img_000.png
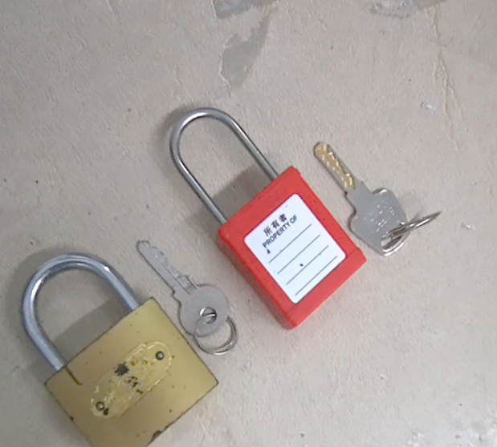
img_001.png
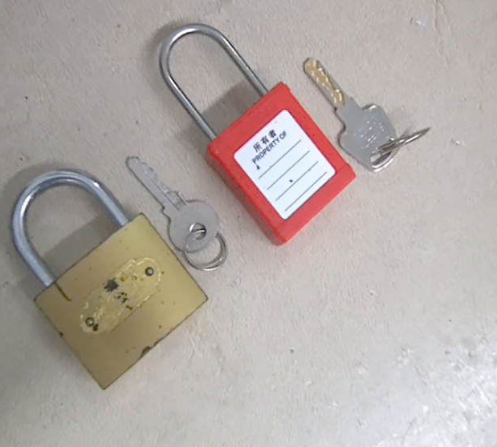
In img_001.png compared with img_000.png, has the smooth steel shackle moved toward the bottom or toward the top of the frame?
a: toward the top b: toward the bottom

a

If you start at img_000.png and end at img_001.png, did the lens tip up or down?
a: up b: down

b

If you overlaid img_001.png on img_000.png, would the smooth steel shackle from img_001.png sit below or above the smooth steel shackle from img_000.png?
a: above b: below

a

